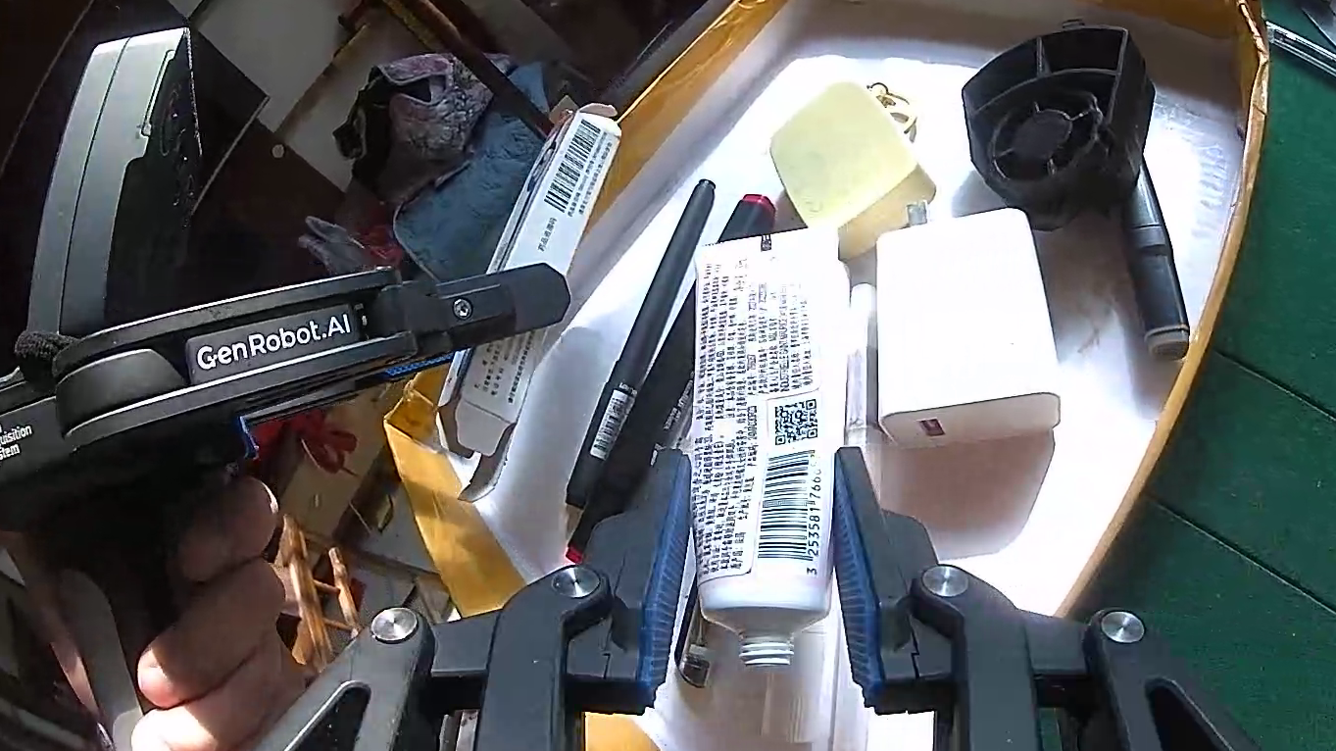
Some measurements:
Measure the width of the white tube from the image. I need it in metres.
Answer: 0.031 metres
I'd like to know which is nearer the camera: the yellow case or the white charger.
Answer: The white charger
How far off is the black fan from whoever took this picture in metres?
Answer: 0.150 metres
